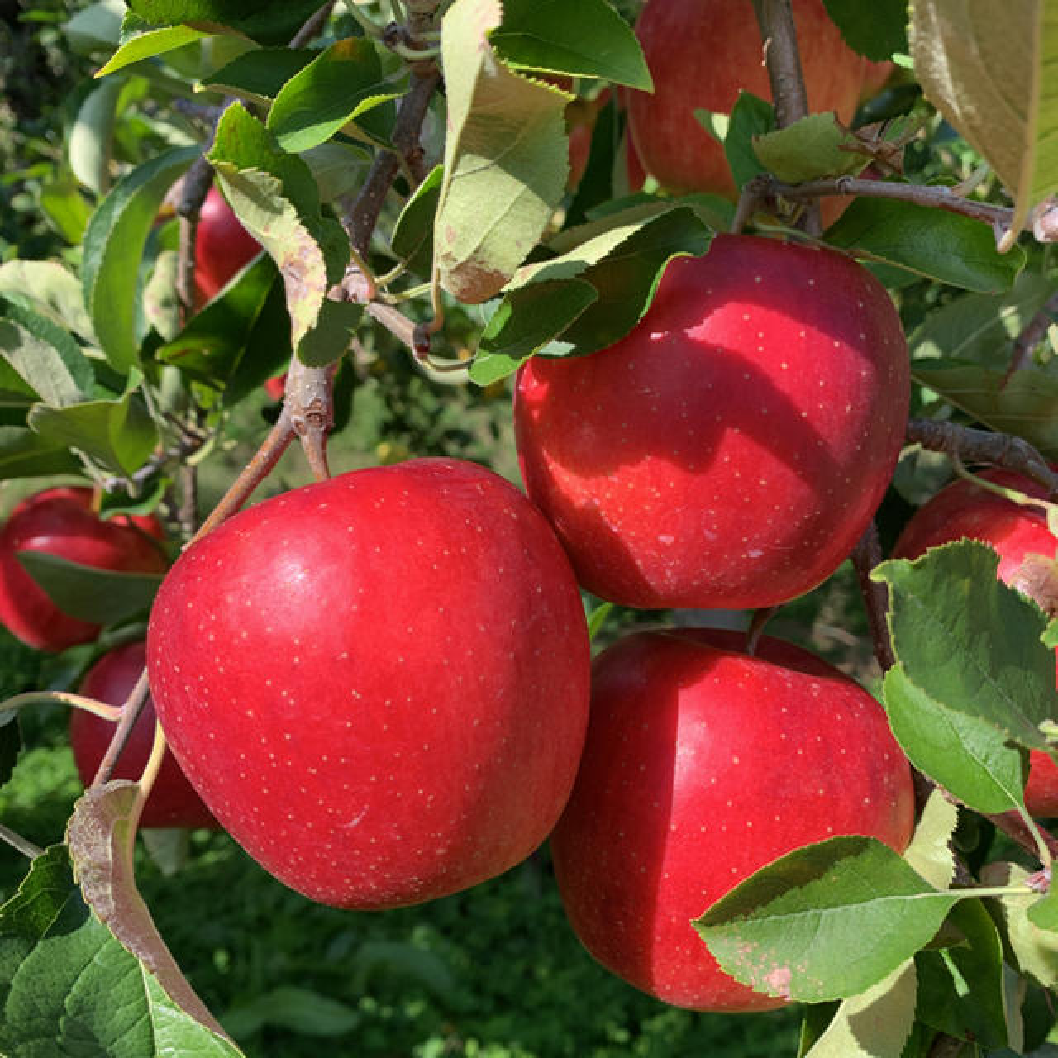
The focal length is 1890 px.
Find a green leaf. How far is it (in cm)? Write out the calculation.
Pixel: (824, 919)
Endpoints: (708, 943), (959, 893)
Size in the image = √((959 - 708)² + (943 - 893)²) = 256 px
Physical size ≈ 4.6 cm
Depth = focal length × physical size / size in the image = 1890 × 4.6 / 256 = 34.0 cm
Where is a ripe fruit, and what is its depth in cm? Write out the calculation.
Pixel: (379, 681)
Endpoints: (359, 473), (399, 903)
Size in the image = √((399 - 359)² + (903 - 473)²) = 432 px
Physical size ≈ 8.2 cm
Depth = focal length × physical size / size in the image = 1890 × 8.2 / 432 = 35.9 cm
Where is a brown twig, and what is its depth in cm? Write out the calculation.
Pixel: (900, 194)
Endpoints: (771, 181), (1012, 212)
Size in the image = √((1012 - 771)² + (212 - 181)²) = 243 px
Physical size ≈ 4.5 cm
Depth = focal length × physical size / size in the image = 1890 × 4.5 / 243 = 35.0 cm
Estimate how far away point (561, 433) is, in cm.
38.4
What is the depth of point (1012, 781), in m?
0.341
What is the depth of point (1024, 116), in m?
0.285
